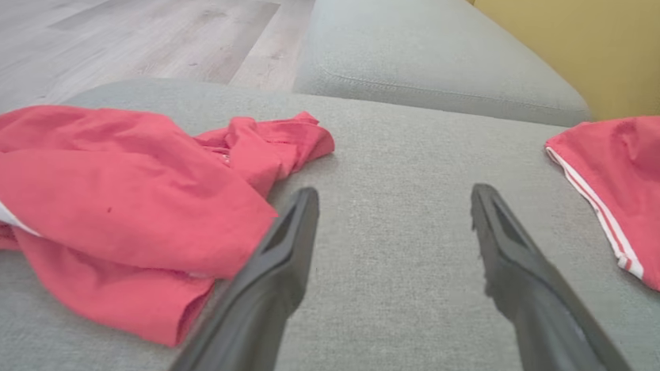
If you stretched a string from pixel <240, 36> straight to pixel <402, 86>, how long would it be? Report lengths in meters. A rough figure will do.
1.31 meters
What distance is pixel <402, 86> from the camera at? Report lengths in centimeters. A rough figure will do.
62 centimeters
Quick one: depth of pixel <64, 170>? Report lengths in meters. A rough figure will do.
0.24 meters
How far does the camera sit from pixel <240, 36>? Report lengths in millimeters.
1724 millimeters
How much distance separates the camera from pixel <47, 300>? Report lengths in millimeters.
221 millimeters
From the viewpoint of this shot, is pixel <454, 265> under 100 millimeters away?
No
